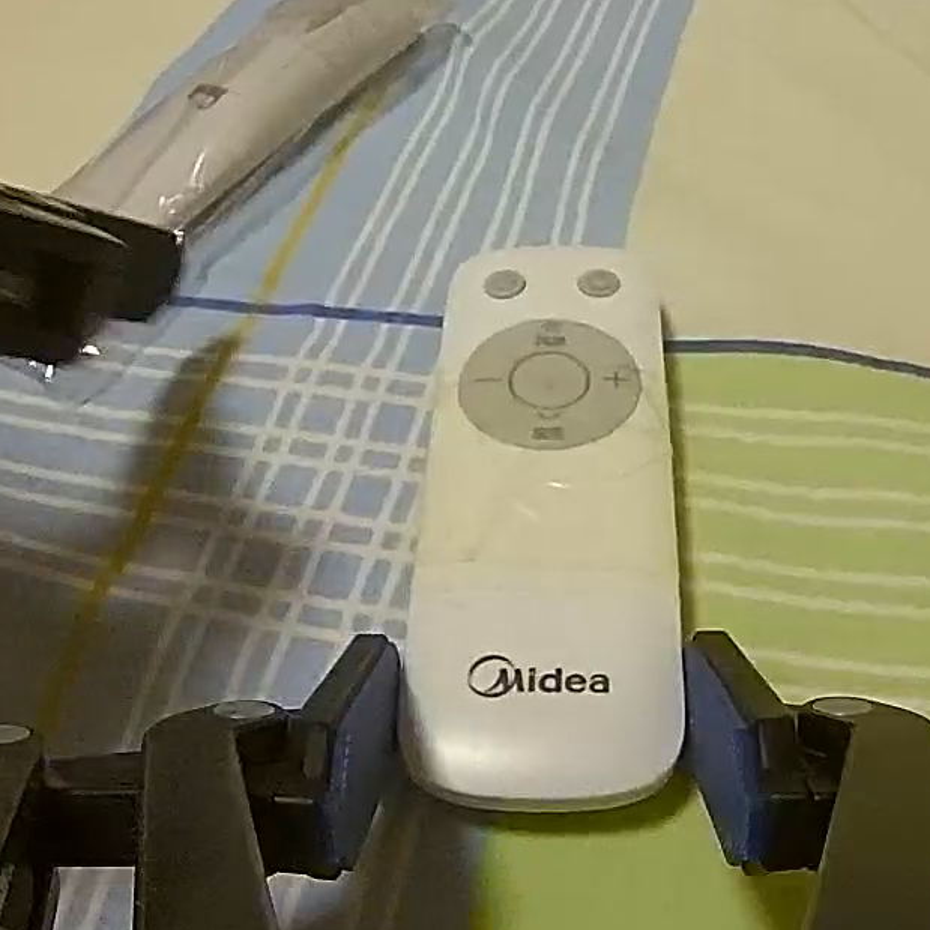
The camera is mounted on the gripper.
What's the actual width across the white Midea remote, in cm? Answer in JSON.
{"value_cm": 3.6}
